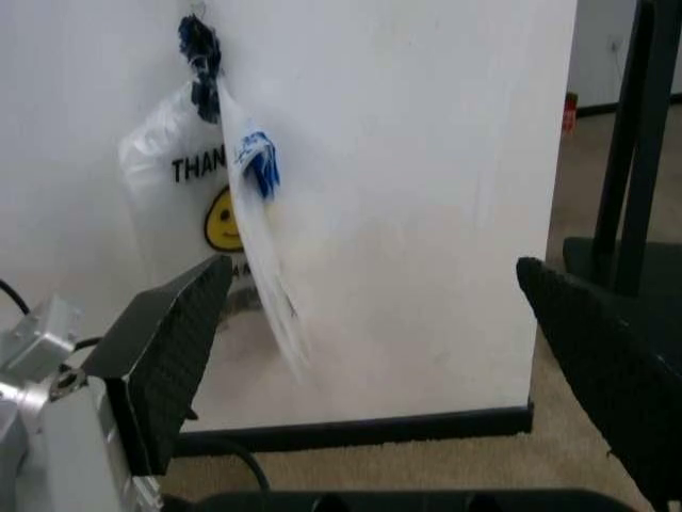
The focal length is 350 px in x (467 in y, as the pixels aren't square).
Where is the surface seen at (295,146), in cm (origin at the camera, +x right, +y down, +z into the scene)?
(-6.4, -13.0, 53.9)

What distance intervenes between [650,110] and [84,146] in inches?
44.74

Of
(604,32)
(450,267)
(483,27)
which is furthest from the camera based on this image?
(604,32)

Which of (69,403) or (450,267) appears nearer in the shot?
(69,403)

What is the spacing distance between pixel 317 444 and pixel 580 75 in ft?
8.34

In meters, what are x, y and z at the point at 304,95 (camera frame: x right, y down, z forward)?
(-0.049, -0.182, 0.515)

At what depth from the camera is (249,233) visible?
1.519ft

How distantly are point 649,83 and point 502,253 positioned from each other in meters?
0.52

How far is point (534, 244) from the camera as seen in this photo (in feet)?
1.90

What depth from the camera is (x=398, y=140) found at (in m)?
0.53

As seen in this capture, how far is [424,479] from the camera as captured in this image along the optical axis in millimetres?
657

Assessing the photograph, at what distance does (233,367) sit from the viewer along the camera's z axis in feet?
2.21

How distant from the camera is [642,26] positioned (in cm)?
85.1

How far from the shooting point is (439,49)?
492 mm

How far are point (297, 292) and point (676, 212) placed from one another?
4.961 feet

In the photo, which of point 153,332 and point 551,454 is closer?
point 153,332

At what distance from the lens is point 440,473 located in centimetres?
66.3

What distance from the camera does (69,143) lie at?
0.55m

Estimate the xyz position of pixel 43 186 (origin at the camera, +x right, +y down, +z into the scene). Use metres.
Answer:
(-0.493, -0.090, 0.574)

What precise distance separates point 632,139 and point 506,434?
0.75 m

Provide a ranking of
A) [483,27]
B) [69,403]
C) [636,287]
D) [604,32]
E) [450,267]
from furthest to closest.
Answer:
[604,32]
[636,287]
[450,267]
[483,27]
[69,403]

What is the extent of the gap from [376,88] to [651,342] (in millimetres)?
477
